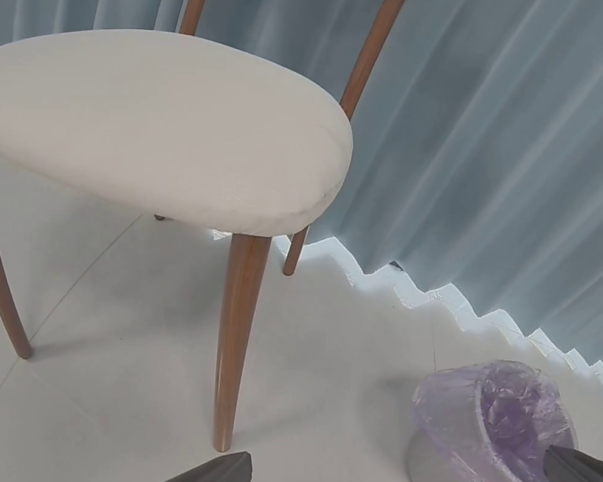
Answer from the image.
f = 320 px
Q: How far back from the lens is the point at (x=487, y=48), in millimetres? Reply in plain English.
A: From the viewpoint of this photo, the point at (x=487, y=48) is 484 millimeters away.
Q: What depth does the camera see the point at (x=499, y=211) at, in millimetres? Reply in plain English.
A: Measured from the camera, the point at (x=499, y=211) is 665 millimeters away.
Q: Compute the depth of the point at (x=352, y=362) in camera coordinates. (in millimetres) Reply in plain English.
A: From where the picture was taken, the point at (x=352, y=362) is about 626 millimeters away.
Q: How far off is the point at (x=374, y=470) from whoever took this picture, in millimetres? Reply in plain English.
A: In this image, the depth of the point at (x=374, y=470) is roughly 451 millimeters.
Q: is the point at (x=206, y=47) behind the point at (x=123, y=185) depth-wise
(Y/N)
A: Y
Q: Guess how far the point at (x=446, y=413) is from the lens. (in millimetres) Reply in plain English.
A: The point at (x=446, y=413) lies at roughly 357 millimeters from the camera.
